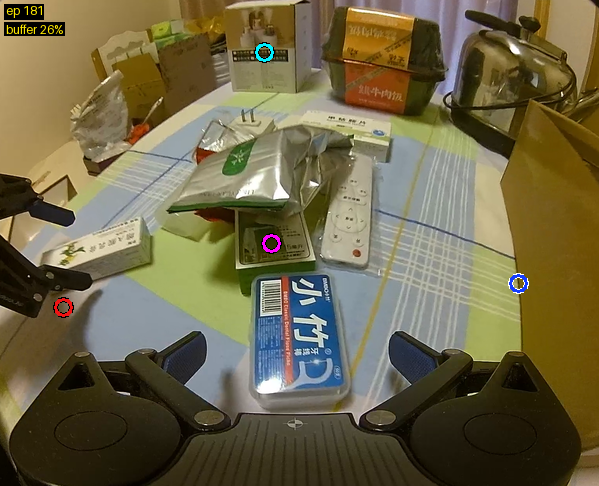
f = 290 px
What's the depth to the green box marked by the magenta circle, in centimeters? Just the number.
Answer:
21.1
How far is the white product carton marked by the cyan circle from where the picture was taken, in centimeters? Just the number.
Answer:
44.5
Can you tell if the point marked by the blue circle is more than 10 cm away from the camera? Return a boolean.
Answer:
True
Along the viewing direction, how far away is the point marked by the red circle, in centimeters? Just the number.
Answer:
20.4
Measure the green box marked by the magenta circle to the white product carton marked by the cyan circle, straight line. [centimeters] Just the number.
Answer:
42.0
